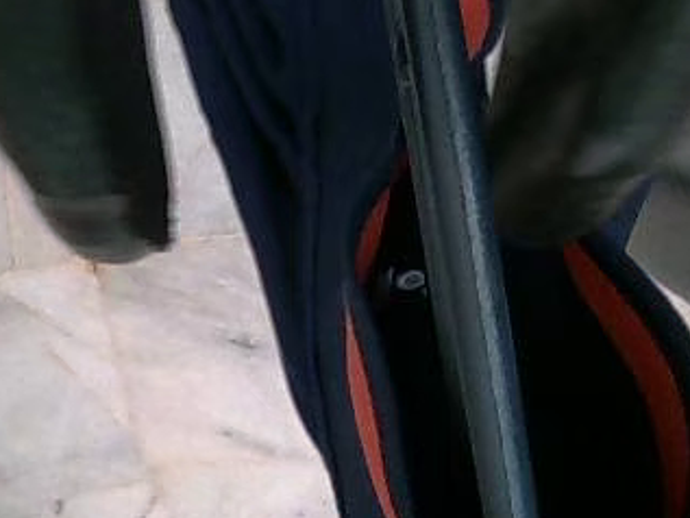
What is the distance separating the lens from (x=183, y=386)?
1.077 metres

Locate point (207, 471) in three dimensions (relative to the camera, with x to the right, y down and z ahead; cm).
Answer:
(-18.8, 29.1, 116.4)

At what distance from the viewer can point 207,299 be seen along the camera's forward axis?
3.309 ft

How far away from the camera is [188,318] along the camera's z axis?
1020 mm

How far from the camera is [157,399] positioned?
108.5 cm

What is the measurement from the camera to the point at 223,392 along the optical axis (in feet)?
3.572

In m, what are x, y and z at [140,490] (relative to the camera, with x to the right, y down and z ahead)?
(-0.286, 0.324, 1.176)

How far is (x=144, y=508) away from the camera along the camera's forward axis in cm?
119.3

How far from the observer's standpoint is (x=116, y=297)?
99.7 centimetres

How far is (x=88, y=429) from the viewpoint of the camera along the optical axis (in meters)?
1.105

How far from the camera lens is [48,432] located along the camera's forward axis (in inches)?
43.41

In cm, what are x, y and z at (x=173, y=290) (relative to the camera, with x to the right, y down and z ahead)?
(-20.1, 3.6, 99.7)
